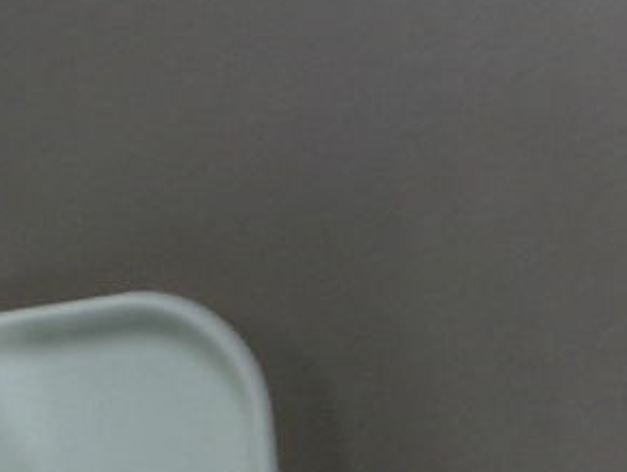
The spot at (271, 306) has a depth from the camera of 270 mm.
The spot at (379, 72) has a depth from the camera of 269 mm.
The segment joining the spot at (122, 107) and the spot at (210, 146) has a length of 28 mm.
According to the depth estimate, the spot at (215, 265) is 272 mm from the camera.
